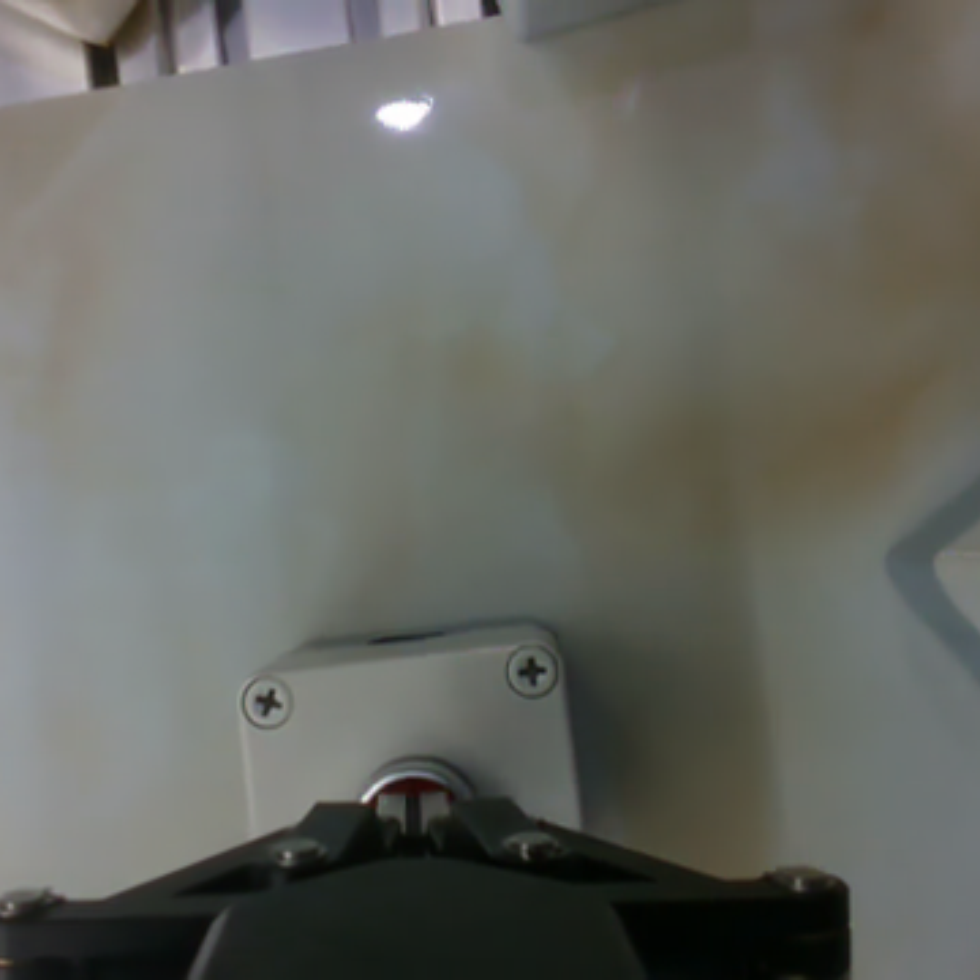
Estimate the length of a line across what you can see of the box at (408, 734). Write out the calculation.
Actual span ≈ 7.2 cm
Opposite edges: (239, 750), (570, 720)
Apparent span = √((570 − 239)² + (750 − 720)²) = 332 px
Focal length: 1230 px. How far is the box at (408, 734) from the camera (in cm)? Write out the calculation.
Depth = focal length × actual span / apparent span = 1230 × 7.2 / 332 = 26.7 cm
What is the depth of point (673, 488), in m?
0.352
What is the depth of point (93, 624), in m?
0.357
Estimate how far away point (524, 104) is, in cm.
36.1
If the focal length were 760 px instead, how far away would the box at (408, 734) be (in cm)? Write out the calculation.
Depth = focal length × actual span / apparent span = 760 × 7.2 / 332 = 16.5 cm
